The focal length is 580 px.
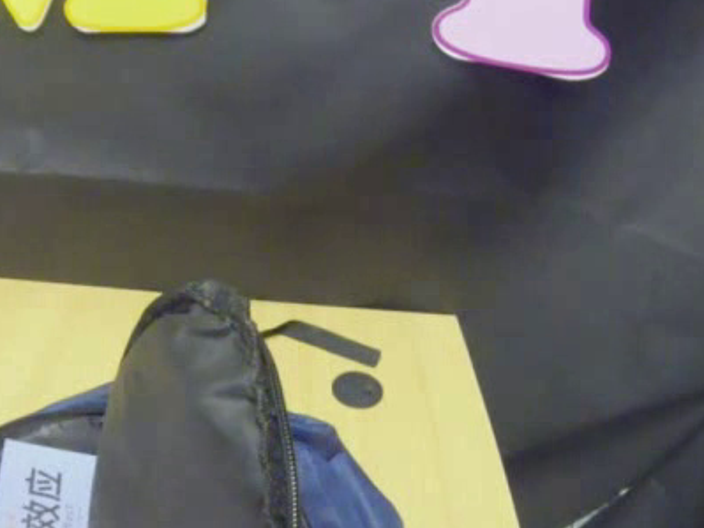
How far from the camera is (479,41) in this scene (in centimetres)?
50.9

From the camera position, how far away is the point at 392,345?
70.6 cm

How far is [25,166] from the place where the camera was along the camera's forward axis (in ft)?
1.969

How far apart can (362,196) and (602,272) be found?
0.300m

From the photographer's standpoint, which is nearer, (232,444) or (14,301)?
(232,444)

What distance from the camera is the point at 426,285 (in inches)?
28.22

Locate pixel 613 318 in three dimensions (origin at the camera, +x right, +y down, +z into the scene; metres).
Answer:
(0.331, 0.066, 0.681)

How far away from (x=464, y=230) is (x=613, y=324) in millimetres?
240

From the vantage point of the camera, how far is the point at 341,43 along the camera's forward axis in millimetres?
525

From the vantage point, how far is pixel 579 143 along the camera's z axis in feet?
1.864

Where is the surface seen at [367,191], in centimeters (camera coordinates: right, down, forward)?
(1.8, -8.9, 62.4)

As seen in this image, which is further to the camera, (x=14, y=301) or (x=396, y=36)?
(x=14, y=301)

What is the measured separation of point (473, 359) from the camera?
2.491 ft

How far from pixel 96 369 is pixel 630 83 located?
669mm

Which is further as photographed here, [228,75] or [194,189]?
[194,189]

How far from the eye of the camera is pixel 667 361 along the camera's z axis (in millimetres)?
699

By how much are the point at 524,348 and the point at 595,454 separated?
270 mm

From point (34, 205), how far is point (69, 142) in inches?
4.45

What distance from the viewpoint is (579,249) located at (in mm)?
643

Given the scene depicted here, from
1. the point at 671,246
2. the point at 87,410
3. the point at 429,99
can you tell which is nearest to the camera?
the point at 87,410

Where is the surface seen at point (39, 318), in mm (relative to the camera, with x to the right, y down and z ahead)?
(-392, 67, 658)

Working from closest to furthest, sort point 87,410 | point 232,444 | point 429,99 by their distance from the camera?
1. point 232,444
2. point 87,410
3. point 429,99

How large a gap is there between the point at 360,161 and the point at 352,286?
0.196 m
